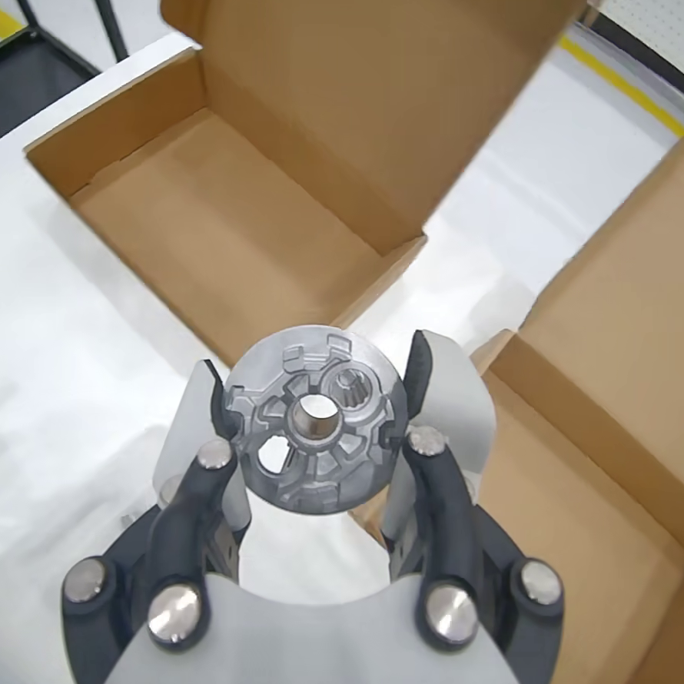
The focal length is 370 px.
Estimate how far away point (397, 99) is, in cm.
27.3
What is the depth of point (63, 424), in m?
0.324
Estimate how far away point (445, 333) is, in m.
0.385
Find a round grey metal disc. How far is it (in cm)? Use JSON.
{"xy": [315, 420], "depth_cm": 10.2}
